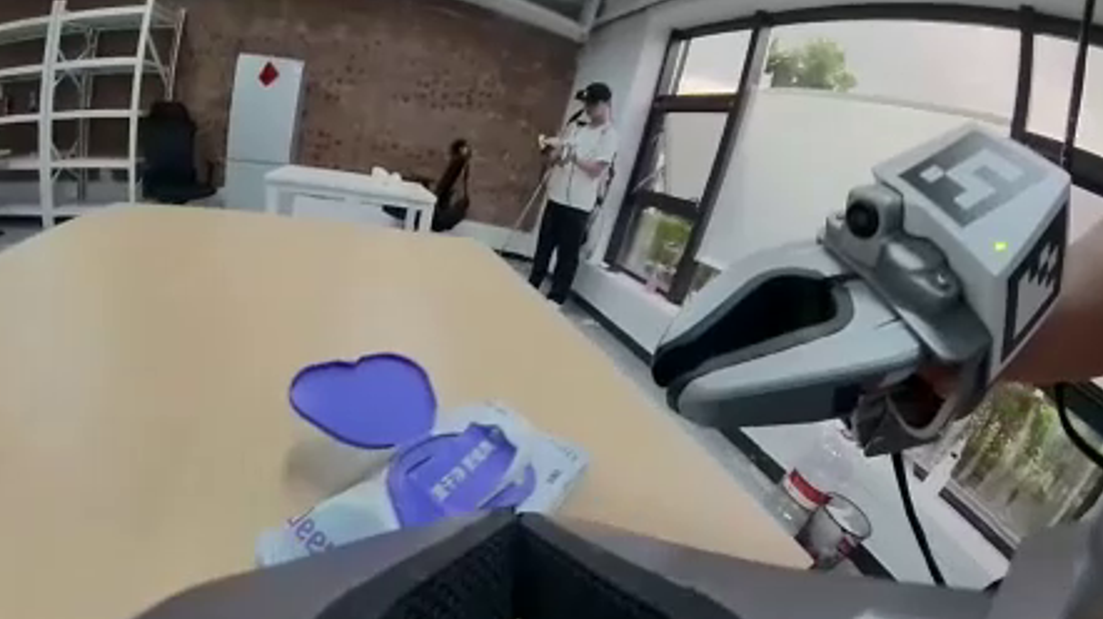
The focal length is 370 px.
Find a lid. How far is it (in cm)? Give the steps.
Location: (378, 400)
Endpoints: (300, 415), (433, 391)
Apparent size = sqrt((433 - 300)^2 + (415 - 391)^2) = 135 px
Physical size: about 9.3 cm
Distance from the camera = focal length * physical size / apparent size = 370 * 9.3 / 135 = 25.5 cm
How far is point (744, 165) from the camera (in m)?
2.30
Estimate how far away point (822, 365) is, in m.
0.11
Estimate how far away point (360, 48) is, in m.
3.04
